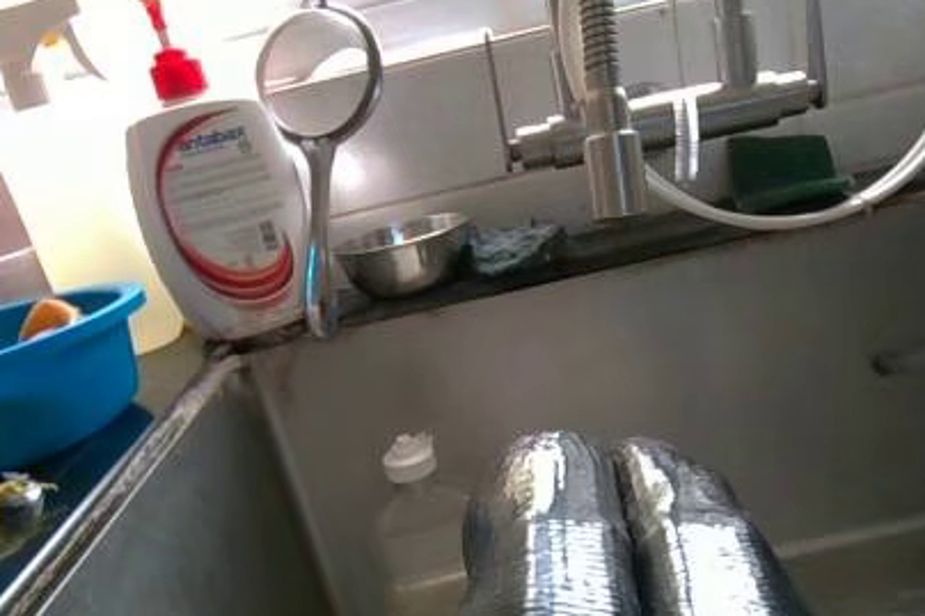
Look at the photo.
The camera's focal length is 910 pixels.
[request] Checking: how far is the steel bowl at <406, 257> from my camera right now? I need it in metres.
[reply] 0.534 m
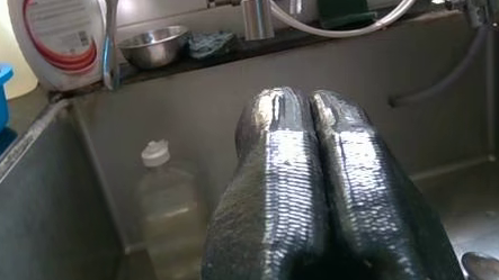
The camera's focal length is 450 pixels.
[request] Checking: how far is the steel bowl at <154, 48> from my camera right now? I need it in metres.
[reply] 0.515 m
